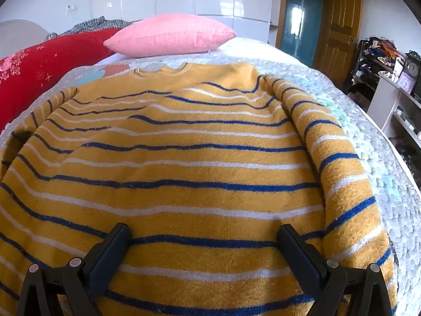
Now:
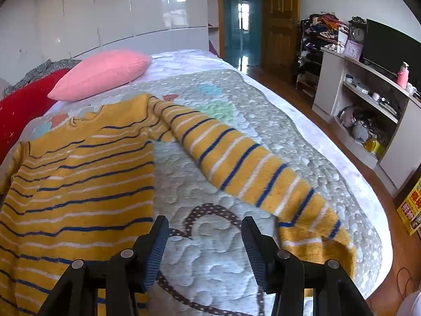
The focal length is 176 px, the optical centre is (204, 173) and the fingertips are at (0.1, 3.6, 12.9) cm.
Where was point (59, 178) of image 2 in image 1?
[131, 133]
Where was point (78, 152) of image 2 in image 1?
[166, 104]
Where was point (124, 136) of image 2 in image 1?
[242, 101]
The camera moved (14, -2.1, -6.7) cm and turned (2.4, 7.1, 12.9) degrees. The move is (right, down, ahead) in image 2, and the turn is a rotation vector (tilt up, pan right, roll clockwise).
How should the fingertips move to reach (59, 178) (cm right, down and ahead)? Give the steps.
Same point in image 1: (131, 133)
Lens distortion: too large to triangulate
Estimated depth: about 21.4 cm
Right of the camera: about -23.5 cm
Down from the camera: about 0.8 cm
From the fingertips = (right, down, depth) - fingertips = (-23.5, 0.8, 21.4) - (0.1, 3.6, 12.9) = (-23.6, -2.8, 8.5) cm
Between the fingers? no
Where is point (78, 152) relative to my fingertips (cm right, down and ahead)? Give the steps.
Same point in image 1: (166, 104)
Lens distortion: too large to triangulate
Estimated depth: about 24.9 cm
Right of the camera: about -22.2 cm
Down from the camera: about -3.7 cm
From the fingertips = (right, down, depth) - fingertips = (-22.2, -3.7, 24.9) - (0.1, 3.6, 12.9) = (-22.3, -7.3, 12.0) cm
Between the fingers? no
